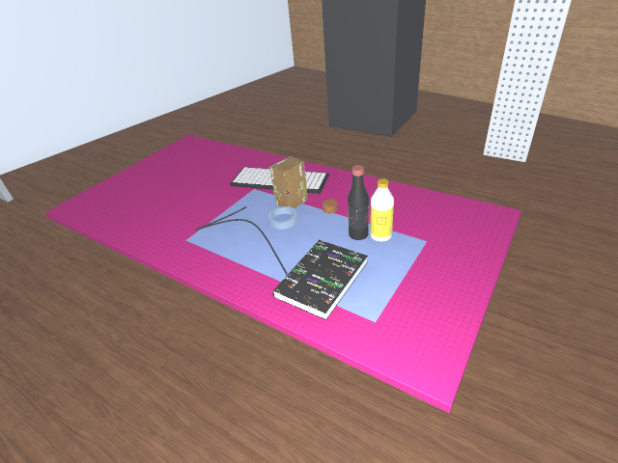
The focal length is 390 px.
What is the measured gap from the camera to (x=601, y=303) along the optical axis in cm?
170.5

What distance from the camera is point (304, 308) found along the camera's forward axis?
985mm

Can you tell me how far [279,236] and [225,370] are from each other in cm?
70.6

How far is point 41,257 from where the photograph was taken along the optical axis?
2305mm

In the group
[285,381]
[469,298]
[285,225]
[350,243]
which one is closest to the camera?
[469,298]

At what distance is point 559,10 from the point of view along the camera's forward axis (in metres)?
2.135

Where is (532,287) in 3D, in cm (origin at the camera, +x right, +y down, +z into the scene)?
(102.7, 26.0, 180.6)

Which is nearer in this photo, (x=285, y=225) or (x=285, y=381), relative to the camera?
(x=285, y=225)

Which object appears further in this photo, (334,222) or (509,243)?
(334,222)

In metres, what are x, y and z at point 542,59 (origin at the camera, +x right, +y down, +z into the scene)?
(1.365, -1.009, 2.301)

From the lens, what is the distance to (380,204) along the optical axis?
43.15 inches

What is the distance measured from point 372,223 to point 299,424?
2.578 feet

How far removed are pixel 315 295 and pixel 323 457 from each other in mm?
671

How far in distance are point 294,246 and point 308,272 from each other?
5.94 inches

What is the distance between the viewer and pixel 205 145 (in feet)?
5.986

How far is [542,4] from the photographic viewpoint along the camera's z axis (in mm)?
2161

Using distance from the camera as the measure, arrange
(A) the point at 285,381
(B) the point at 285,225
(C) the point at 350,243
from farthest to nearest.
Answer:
(A) the point at 285,381, (B) the point at 285,225, (C) the point at 350,243

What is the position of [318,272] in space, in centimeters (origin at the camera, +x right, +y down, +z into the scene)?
(2.5, 11.1, 105.8)

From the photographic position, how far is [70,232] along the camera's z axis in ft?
8.124

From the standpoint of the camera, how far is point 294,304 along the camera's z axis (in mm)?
1000

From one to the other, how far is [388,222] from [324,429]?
78.3 cm

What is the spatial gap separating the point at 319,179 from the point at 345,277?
0.527 meters
